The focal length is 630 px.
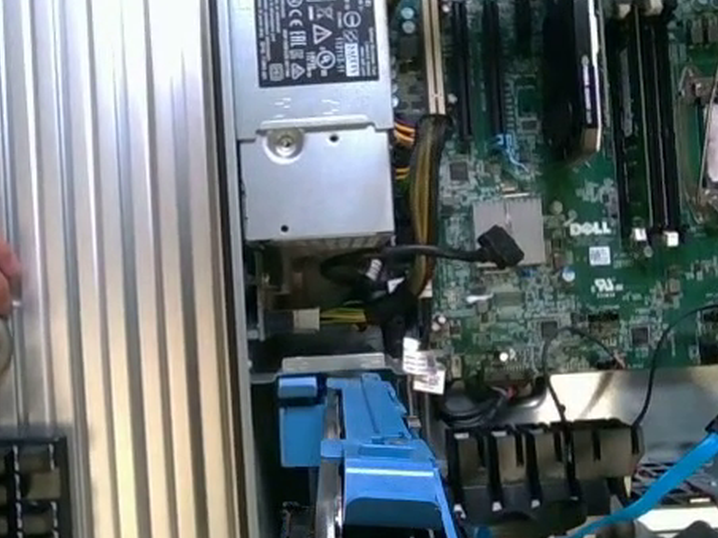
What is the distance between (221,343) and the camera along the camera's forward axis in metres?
0.427

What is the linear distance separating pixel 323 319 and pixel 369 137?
0.109 metres

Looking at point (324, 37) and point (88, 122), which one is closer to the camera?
point (324, 37)

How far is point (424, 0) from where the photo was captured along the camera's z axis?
0.407 m

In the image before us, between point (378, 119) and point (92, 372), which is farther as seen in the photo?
point (92, 372)

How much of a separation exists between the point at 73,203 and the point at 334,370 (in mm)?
264

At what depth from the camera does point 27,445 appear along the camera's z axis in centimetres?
39.2

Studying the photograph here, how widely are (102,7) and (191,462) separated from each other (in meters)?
0.327

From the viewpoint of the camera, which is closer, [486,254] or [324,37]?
[324,37]

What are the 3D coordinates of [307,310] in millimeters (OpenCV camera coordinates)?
(-27, 22, 325)

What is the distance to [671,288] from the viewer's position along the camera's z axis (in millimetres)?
417

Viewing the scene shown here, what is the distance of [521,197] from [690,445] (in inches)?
8.01

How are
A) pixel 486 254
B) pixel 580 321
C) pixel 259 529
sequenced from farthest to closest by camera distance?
1. pixel 580 321
2. pixel 486 254
3. pixel 259 529

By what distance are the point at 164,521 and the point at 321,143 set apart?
299 mm

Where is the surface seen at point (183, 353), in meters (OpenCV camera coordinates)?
(-0.122, 0.058, 0.426)

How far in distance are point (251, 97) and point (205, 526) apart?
0.302 meters

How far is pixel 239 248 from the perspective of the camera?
0.258 m

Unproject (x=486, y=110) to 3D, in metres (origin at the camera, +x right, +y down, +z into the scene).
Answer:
(0.084, -0.104, 0.420)

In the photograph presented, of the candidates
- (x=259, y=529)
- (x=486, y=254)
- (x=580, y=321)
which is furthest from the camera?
(x=580, y=321)

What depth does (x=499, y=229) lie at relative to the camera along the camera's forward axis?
1.162 feet

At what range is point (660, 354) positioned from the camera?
16.44 inches

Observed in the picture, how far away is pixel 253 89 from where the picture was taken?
263 millimetres

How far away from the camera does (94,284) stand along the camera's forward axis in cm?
42.6
